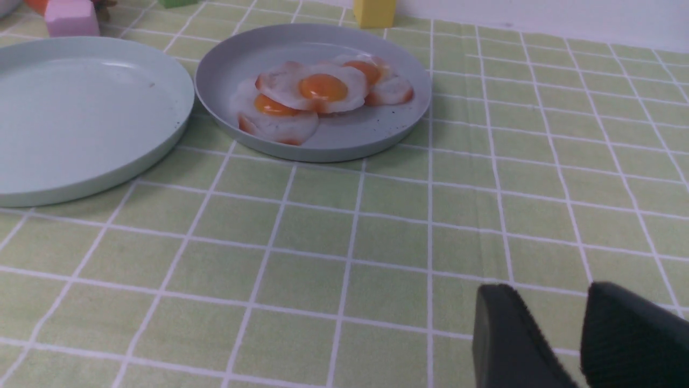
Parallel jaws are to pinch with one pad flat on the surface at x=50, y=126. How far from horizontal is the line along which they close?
89°.
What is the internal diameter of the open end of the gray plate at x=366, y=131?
17 cm.
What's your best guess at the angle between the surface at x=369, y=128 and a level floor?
2°.
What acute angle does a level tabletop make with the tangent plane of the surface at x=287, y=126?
3°.
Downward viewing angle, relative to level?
43°.
